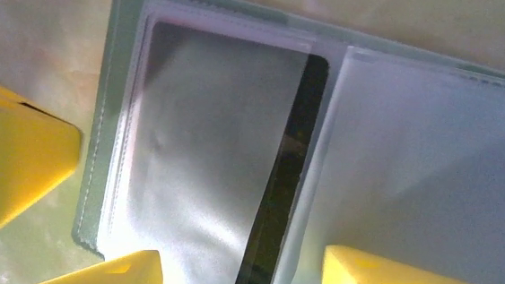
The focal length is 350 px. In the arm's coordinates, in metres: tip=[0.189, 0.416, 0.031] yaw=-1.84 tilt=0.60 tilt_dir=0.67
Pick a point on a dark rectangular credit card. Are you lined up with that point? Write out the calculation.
Dark rectangular credit card: at (280, 180)
Where the gripper would land if lowered straight down: (262, 246)
Error right in the image ≈ 0.007 m
Error up in the image ≈ 0.022 m
Image right, in the arm's axes = (cos(yaw), sin(yaw)) = (cos(-1.84), sin(-1.84)) = (-0.266, -0.964)
Image up, in the arm's axes = (-sin(yaw), cos(yaw)) = (0.964, -0.266)
Move = error right · image right + error up · image up = 0.007 · (-0.266, -0.964) + 0.022 · (0.964, -0.266) = (0.019, -0.013) m
New position = tip + move = (0.189, 0.416) + (0.019, -0.013) = (0.208, 0.403) m
Length of the move = √(0.019² + (-0.013)²) = 0.023 m
Lined up (within 0.02 m)? 0.023 ≥ 0.02, so no
